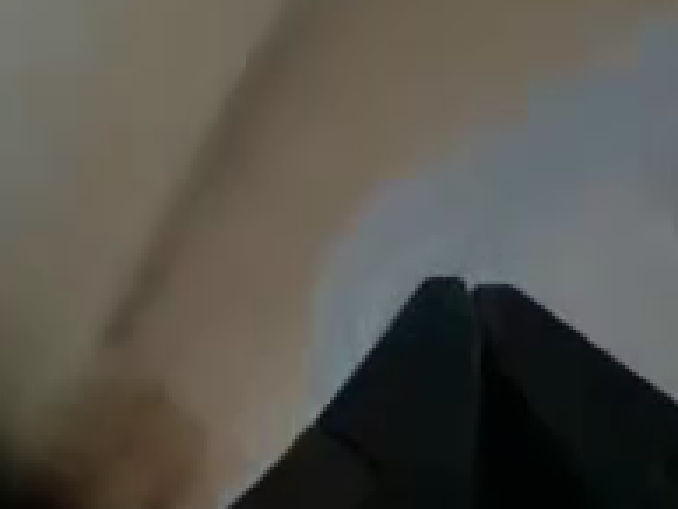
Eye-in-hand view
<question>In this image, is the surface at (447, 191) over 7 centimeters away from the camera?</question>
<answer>yep</answer>
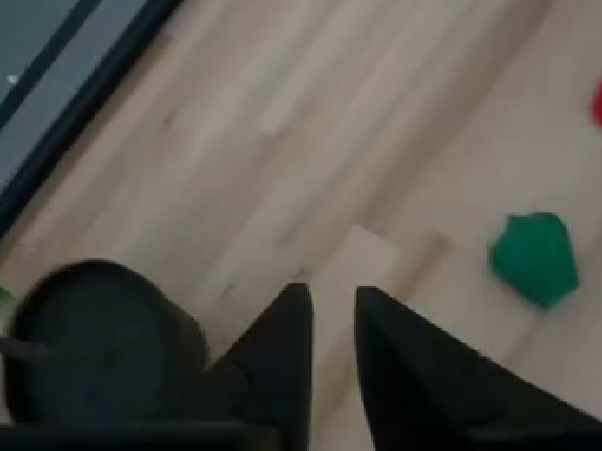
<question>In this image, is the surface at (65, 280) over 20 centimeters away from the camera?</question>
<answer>yep</answer>
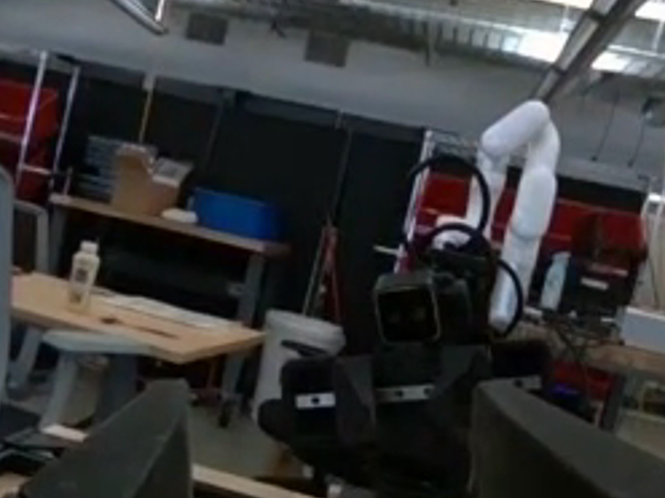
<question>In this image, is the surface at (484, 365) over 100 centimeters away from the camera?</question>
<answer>nope</answer>
